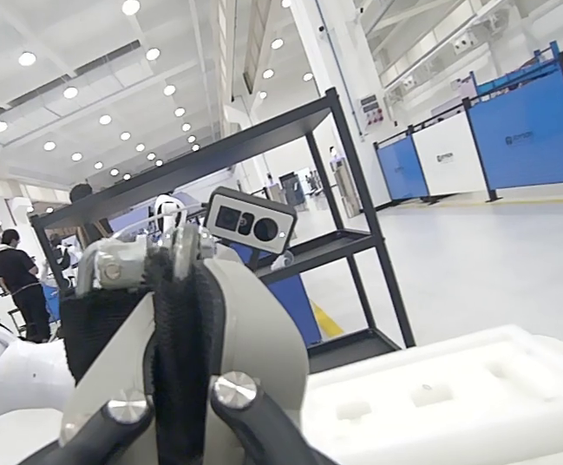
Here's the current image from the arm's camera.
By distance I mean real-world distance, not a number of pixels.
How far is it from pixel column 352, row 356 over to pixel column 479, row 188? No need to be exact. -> They're about 443 cm apart.
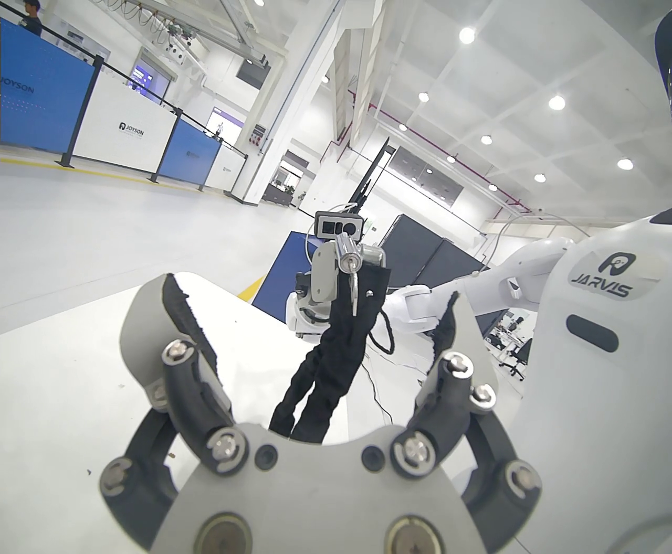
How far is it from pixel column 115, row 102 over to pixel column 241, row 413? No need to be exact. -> They're about 384 cm apart.
